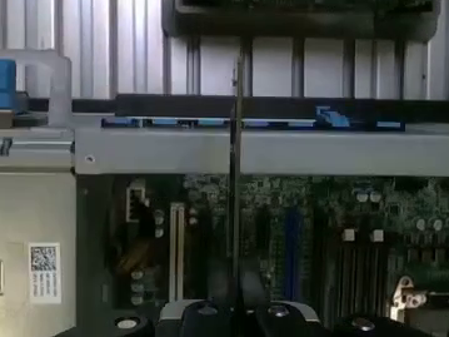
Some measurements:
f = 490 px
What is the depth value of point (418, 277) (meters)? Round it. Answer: 0.38 meters.
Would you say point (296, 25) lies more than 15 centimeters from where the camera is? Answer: Yes.
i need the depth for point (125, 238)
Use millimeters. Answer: 350 millimeters.
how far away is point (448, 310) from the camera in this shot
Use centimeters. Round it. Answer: 38 centimeters.
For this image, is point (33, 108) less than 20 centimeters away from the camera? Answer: No.
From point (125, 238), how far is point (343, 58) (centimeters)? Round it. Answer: 21 centimeters.
